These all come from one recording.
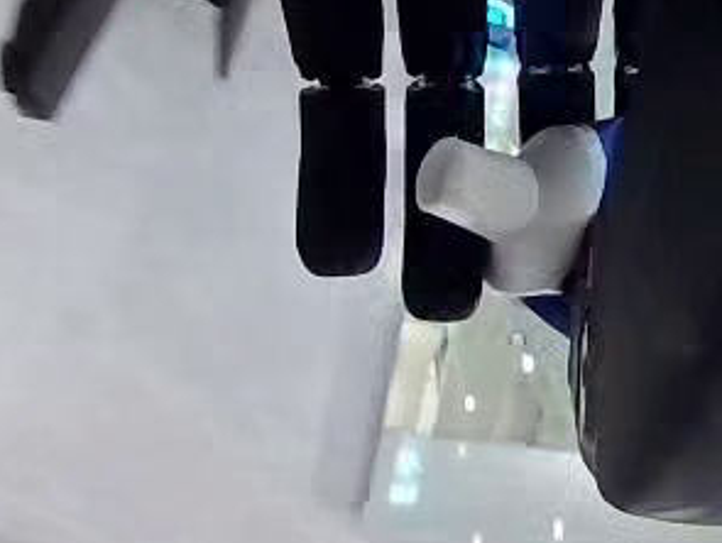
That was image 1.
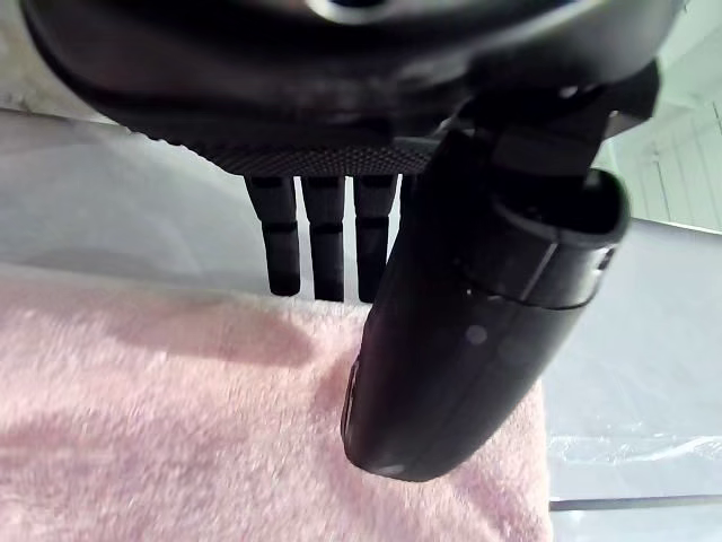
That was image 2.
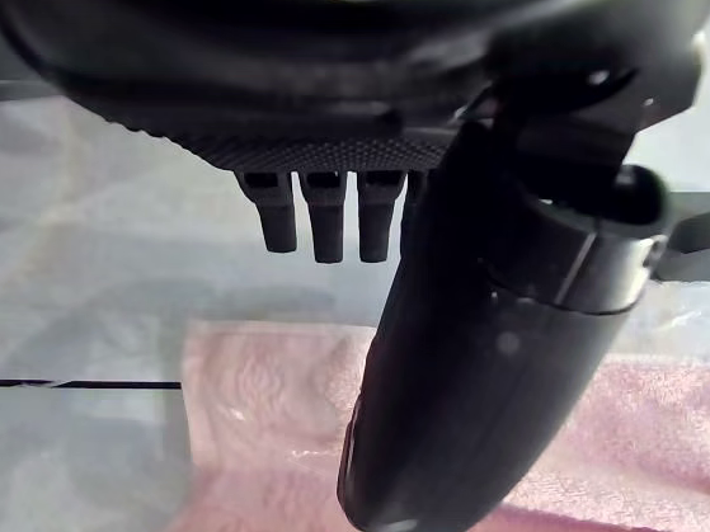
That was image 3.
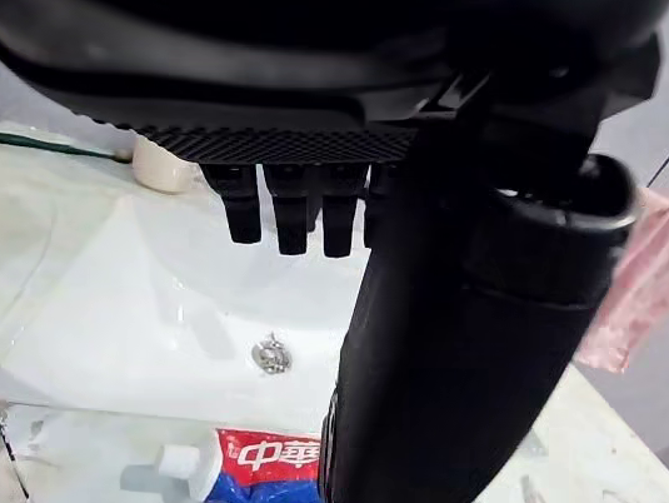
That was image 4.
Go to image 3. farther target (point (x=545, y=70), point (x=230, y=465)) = point (x=230, y=465)
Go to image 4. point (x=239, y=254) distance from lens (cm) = 52.7
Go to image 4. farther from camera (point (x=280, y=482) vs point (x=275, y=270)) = point (x=275, y=270)
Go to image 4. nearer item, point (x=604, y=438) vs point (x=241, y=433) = point (x=241, y=433)
